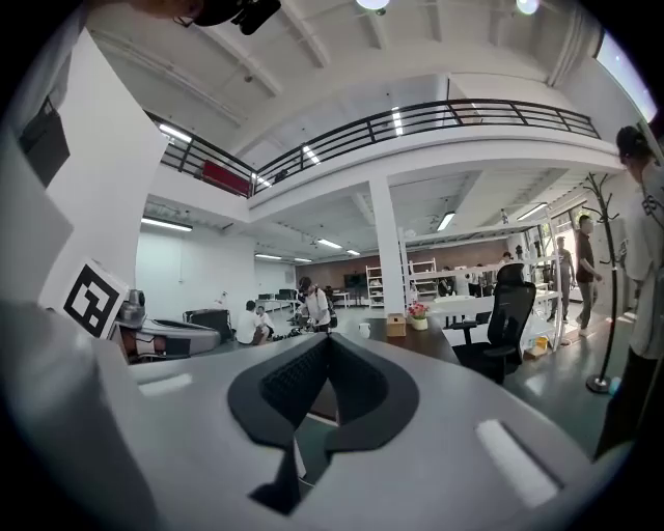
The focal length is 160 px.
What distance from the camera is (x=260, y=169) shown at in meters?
2.797

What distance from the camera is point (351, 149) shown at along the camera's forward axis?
1.947m

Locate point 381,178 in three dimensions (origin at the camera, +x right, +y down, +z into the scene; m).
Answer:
(0.552, -0.926, 1.597)

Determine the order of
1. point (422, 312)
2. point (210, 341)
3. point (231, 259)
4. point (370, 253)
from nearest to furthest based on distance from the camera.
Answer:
point (210, 341), point (422, 312), point (231, 259), point (370, 253)

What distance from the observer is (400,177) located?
159.7 centimetres

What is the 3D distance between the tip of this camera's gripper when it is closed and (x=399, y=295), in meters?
1.542

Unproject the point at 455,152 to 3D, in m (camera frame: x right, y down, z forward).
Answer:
(1.346, -1.178, 1.226)

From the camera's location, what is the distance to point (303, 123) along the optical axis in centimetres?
367.6

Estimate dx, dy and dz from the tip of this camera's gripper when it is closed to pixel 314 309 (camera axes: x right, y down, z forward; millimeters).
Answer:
(-252, 674, 2165)

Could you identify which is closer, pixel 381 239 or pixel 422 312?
pixel 422 312

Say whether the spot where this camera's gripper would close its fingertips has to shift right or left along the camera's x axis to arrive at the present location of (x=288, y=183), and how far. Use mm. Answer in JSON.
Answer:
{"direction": "left", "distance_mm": 617}

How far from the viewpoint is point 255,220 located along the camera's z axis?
2477 millimetres

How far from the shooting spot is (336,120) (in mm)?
3637

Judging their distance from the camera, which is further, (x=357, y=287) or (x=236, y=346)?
(x=357, y=287)

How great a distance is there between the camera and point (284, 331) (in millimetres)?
4052

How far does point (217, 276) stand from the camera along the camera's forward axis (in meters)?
3.071

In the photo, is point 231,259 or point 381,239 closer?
point 381,239

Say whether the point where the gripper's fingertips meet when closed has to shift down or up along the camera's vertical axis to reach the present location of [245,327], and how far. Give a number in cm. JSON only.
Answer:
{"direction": "down", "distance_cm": 120.2}

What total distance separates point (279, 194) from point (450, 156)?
2.304 meters

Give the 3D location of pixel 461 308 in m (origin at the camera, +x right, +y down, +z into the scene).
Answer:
(1.364, 0.503, 1.339)

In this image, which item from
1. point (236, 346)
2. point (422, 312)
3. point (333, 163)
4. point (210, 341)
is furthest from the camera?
point (236, 346)

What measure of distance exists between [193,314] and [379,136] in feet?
13.785

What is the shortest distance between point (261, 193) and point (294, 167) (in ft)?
2.546

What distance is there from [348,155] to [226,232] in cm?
308.1

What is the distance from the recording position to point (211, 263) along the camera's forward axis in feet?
9.801

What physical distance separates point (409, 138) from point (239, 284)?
169.69 inches

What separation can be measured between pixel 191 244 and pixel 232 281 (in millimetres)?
1277
